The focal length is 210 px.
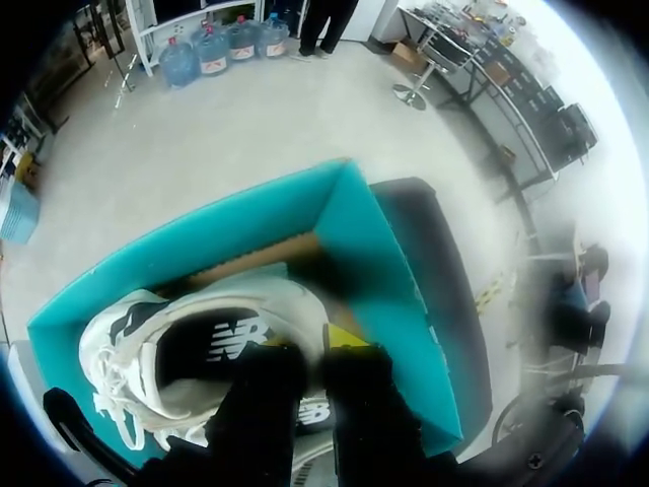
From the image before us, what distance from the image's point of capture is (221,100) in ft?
3.88

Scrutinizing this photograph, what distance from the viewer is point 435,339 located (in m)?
0.13

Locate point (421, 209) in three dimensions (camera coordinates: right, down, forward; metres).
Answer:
(0.176, -0.062, 0.333)

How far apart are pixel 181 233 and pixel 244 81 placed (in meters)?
1.79

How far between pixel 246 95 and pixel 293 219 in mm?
1569

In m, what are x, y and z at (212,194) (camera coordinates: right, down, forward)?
(-0.579, -0.283, 1.052)

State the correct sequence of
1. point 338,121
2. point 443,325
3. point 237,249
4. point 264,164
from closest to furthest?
1. point 237,249
2. point 443,325
3. point 264,164
4. point 338,121

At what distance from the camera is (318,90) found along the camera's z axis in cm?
136.3

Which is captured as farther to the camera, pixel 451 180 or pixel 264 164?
pixel 451 180

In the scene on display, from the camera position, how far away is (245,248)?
228mm

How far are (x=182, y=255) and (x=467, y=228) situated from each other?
1.75m

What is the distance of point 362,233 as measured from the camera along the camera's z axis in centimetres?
16.8

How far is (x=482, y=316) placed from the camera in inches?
48.42

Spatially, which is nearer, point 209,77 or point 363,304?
point 363,304

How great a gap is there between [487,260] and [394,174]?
105.4 cm

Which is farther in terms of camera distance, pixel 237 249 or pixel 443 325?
pixel 443 325

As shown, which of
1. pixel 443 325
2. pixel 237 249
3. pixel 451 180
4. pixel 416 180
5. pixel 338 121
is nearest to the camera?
pixel 237 249

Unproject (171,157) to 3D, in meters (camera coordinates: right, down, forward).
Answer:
(-0.923, -0.557, 1.038)

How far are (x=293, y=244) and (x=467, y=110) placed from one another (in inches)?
114.05

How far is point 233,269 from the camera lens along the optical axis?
0.25m

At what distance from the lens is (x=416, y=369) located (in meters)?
0.17

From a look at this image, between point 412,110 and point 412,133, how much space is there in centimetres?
35.6

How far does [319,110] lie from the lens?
131.4 centimetres
